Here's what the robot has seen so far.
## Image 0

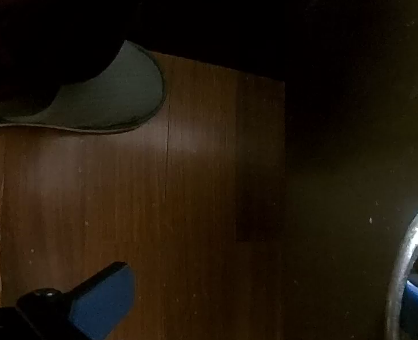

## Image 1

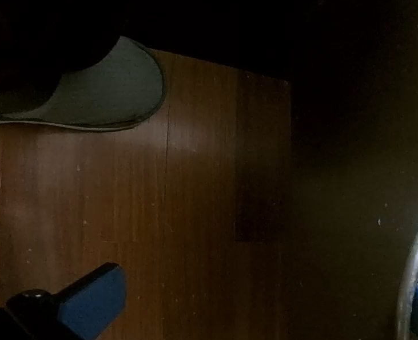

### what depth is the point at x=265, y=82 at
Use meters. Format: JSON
{"value_m": 0.548}

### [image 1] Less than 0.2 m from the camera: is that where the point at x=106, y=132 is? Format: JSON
{"value": false}

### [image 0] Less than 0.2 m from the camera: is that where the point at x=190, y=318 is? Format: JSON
{"value": false}

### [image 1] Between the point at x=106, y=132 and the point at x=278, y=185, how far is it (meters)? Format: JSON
{"value_m": 0.230}

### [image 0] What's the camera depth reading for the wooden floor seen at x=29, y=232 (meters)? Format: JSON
{"value_m": 0.395}

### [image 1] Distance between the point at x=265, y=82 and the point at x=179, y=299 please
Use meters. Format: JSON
{"value_m": 0.293}

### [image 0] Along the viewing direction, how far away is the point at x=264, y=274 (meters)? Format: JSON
{"value_m": 0.518}

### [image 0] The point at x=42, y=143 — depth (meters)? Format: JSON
{"value_m": 0.413}

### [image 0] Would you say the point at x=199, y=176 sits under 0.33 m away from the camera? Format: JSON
{"value": false}

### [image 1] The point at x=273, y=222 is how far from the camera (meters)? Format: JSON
{"value_m": 0.531}

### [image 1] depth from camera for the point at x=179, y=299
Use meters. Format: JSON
{"value_m": 0.458}

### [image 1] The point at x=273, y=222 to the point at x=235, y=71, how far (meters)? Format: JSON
{"value_m": 0.197}

